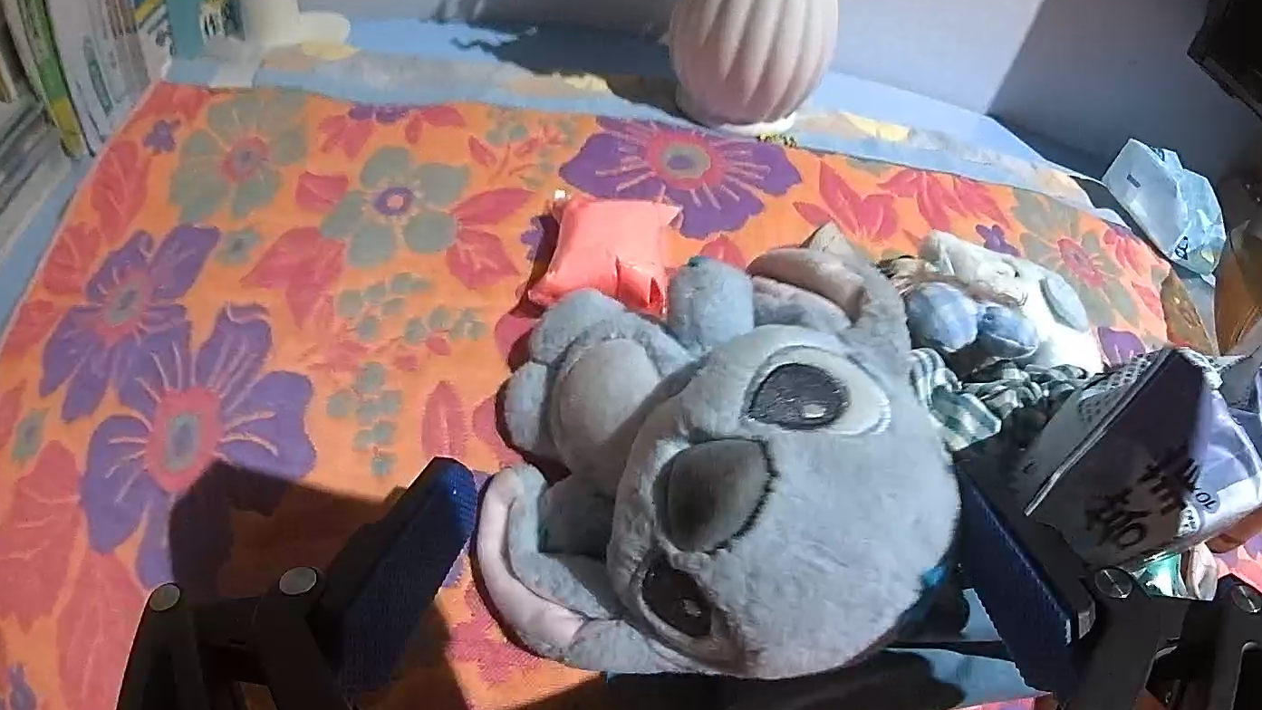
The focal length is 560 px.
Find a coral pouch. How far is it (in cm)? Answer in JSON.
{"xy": [606, 254], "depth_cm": 18.5}
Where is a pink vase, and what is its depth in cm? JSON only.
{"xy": [756, 33], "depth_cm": 25.1}
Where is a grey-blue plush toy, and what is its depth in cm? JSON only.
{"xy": [728, 468], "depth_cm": 8.9}
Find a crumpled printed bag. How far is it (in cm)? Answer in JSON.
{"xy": [1154, 450], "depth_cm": 8.3}
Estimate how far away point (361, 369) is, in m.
0.162
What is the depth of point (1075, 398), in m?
0.109
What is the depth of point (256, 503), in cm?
12.2
